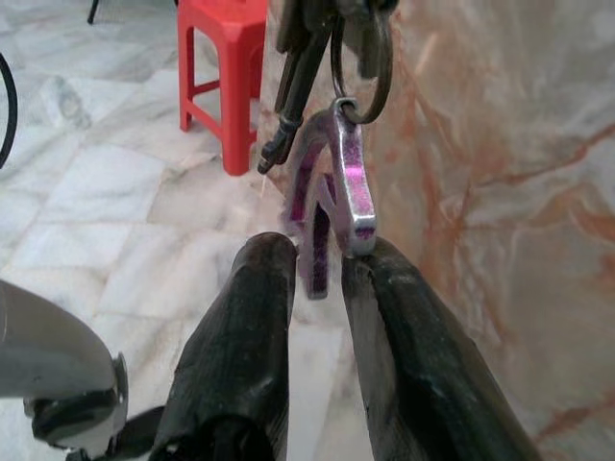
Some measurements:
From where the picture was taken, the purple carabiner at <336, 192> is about 9 cm away.
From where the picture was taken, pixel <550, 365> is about 44 cm away.
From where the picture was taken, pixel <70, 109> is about 134 cm away.
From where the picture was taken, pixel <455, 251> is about 50 cm away.
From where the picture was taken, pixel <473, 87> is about 41 cm away.
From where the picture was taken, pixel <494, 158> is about 42 cm away.
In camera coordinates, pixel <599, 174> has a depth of 34 cm.
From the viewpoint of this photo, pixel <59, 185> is 110 cm away.
